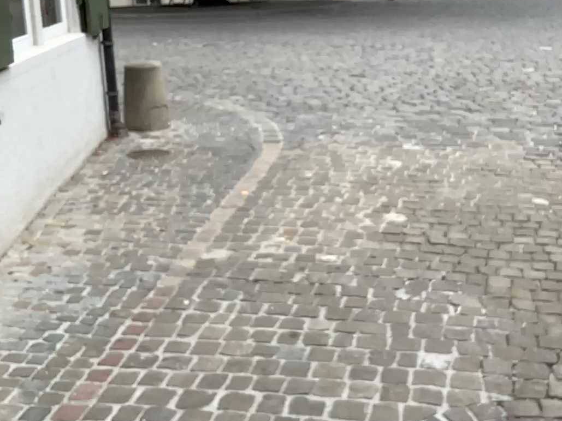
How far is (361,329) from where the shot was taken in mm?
3259

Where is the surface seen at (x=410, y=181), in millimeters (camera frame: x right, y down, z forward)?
(734, -161, 4939)

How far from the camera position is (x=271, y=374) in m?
2.98

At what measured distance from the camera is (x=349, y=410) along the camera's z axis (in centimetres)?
273

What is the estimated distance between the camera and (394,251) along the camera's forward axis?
3.99 metres

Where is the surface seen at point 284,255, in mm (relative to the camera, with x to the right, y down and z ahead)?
(15, 201, 3986)

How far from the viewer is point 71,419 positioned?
9.13 ft

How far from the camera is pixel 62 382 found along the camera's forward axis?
9.82ft

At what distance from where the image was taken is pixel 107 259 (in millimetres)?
3978

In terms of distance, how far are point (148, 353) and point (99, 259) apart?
93cm

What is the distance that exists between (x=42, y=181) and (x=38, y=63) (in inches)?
25.5

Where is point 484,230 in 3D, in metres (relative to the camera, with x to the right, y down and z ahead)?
(0.98, 0.10, 4.20)

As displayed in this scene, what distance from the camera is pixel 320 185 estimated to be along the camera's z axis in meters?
4.93

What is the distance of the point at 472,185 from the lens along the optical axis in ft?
15.9
